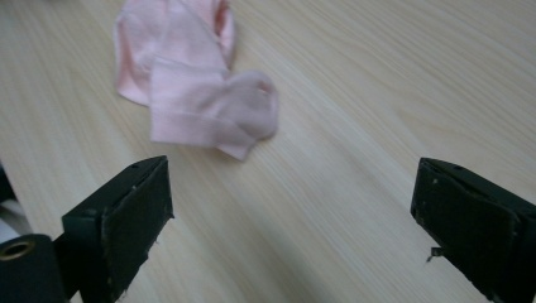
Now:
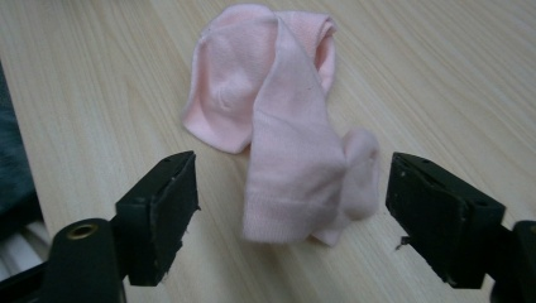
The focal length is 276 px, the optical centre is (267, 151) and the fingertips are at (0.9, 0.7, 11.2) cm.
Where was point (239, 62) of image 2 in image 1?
[149, 32]
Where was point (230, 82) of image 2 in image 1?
[146, 49]
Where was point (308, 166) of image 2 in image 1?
[194, 85]
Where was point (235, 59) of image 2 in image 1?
[146, 30]
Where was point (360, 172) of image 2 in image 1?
[245, 94]
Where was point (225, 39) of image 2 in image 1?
[136, 16]
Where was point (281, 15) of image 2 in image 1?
out of view
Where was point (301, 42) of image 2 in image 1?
[194, 10]
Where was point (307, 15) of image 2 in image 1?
out of view
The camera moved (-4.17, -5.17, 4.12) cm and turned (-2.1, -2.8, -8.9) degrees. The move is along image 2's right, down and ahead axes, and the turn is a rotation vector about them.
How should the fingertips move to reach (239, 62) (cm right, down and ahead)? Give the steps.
Match in image 1: (149, 32)
Lens distortion: small
Corrected for the turn = (149, 32) rotated by (2.1, 2.8, 8.9) degrees = (183, 6)
Shift in x = 183 - 239 = -56 px
Pixels from centre = 183 - 267 = -84 px
Depth = (focal length * move right - pixels from centre * move ahead) / shift = (276 * (-4.17) - (-84) * 4.12) / (-56) = (-1150.92 - (-346.08)) / (-56) = -804.84 / (-56) = 14.4 cm
Right of the camera = (x - centre x) * depth / focal length = (239 - 267) * 14.4 / 276 = -1.5 cm
Down from the camera = (y - centre y) * depth / focal length = (62 - 151) * 14.4 / 276 = -4.6 cm
From the fingertips = (right, down, depth) - fingertips = (-1.5, -4.6, 14.4) - (0.9, 0.7, 11.2) = (-2.4, -5.3, 3.2) cm
Between the fingers? no
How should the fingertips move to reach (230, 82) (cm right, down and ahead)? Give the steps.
Match in image 1: (146, 49)
Lens distortion: small
Corrected for the turn = (146, 49) rotated by (2.1, 2.8, 8.9) degrees = (178, 23)
Shift in y = 23 - 82 = -59 px
Pixels from centre = 23 - 151 = -128 px
Depth = (focal length * move down - pixels from centre * move ahead) / shift = (276 * (-5.17) - (-128) * 4.12) / (-59) = (-1426.92 - (-527.36)) / (-59) = -899.56 / (-59) = 15.2 cm
Right of the camera = (x - centre x) * depth / focal length = (230 - 267) * 15.2 / 276 = -2.0 cm
Down from the camera = (y - centre y) * depth / focal length = (82 - 151) * 15.2 / 276 = -3.8 cm
From the fingertips = (right, down, depth) - fingertips = (-2.0, -3.8, 15.2) - (0.9, 0.7, 11.2) = (-2.9, -4.5, 4.0) cm
Between the fingers? no
